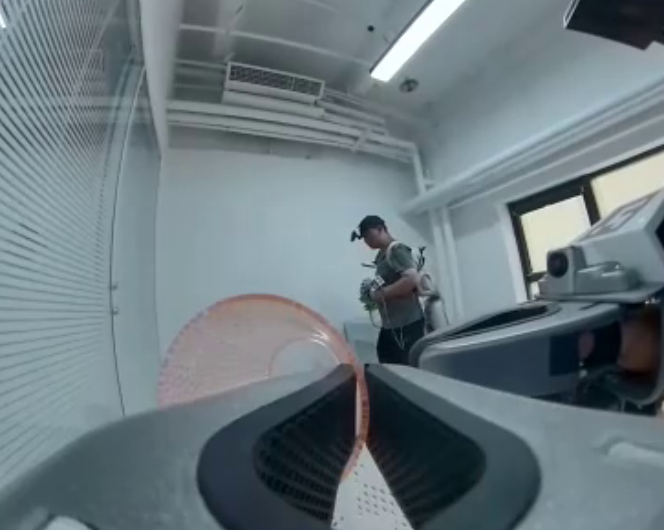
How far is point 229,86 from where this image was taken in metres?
2.027

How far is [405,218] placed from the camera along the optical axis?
11.405ft

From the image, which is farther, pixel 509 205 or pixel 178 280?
pixel 509 205

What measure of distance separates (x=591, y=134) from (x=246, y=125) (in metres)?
3.084

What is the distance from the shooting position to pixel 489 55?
2199 mm

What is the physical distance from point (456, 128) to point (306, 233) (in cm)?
216.9

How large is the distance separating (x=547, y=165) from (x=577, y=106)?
2.087 feet

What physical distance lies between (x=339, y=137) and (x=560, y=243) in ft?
8.847

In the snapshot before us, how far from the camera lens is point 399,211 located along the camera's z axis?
11.326ft

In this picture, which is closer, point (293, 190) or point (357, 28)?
point (357, 28)

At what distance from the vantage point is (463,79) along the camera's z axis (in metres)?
2.592

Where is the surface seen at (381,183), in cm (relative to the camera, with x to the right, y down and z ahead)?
(62.4, -104.2, 339.4)

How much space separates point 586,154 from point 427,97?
195.7 cm

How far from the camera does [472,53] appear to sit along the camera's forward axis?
220.4cm

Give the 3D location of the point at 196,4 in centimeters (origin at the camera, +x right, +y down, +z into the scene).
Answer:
(-117.7, -207.8, 159.8)

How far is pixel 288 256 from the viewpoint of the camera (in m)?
2.724

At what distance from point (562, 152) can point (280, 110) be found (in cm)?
275.8

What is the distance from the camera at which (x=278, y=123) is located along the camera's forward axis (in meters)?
2.487

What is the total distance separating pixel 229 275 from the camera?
8.004 feet

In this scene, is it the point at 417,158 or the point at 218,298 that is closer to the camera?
the point at 218,298

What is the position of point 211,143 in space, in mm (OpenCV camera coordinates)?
(-1220, -1180, 2509)
